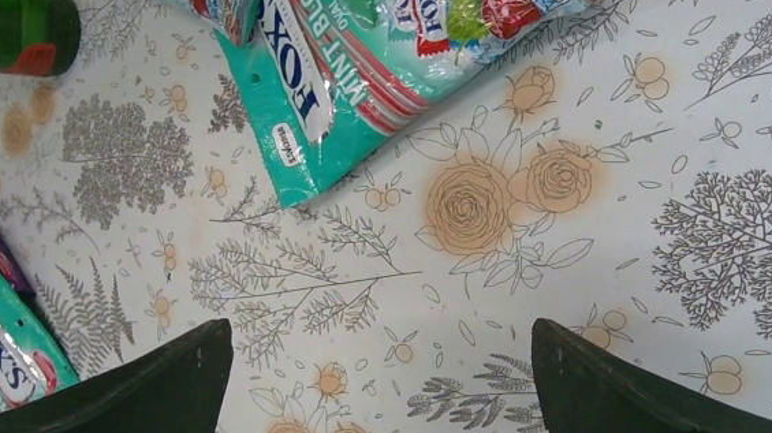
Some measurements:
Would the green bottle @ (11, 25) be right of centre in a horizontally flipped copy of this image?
yes
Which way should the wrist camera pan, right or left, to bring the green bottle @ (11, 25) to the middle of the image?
left
